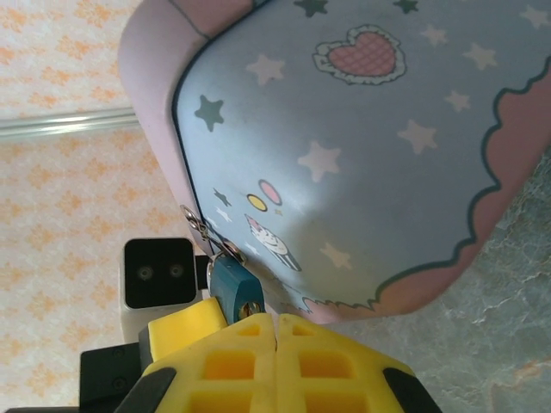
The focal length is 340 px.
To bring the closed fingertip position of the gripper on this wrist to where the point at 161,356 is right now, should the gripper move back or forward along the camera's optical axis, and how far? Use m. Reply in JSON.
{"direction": "forward", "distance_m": 0.027}

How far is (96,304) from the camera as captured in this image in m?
0.701

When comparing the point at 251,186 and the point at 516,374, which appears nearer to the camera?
the point at 251,186

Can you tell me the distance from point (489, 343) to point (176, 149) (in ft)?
0.624

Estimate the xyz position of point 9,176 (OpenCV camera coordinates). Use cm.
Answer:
(-60.3, -6.0, 74.6)

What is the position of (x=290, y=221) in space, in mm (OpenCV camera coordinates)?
(2, 4, 70)

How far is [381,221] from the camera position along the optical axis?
0.200ft

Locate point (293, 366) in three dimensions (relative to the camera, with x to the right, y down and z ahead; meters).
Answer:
(0.003, 0.032, 0.065)

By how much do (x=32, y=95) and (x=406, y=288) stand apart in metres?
0.857

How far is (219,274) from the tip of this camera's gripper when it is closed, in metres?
0.038

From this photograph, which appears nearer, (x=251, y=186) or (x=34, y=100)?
(x=251, y=186)

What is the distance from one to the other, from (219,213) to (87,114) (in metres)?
0.826

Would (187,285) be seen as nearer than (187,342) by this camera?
No

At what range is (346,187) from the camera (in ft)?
0.198

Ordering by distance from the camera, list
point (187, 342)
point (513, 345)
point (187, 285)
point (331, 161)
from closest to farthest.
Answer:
point (331, 161), point (187, 342), point (513, 345), point (187, 285)

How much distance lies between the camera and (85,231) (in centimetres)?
73.6

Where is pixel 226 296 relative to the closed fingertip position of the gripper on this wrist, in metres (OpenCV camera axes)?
(-0.018, -0.003, 0.022)

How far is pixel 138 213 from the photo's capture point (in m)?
0.761

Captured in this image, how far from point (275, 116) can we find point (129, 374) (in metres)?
0.155

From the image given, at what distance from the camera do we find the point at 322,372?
0.074m

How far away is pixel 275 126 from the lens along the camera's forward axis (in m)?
0.063

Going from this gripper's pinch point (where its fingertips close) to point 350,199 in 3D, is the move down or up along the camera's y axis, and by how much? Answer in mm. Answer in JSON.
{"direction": "up", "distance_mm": 36}

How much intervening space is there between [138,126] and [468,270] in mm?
802

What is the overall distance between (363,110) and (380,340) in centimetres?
30.9

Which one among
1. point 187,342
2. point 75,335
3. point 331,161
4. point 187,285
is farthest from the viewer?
point 75,335

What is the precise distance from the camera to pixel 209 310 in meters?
0.121

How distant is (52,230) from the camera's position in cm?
72.8
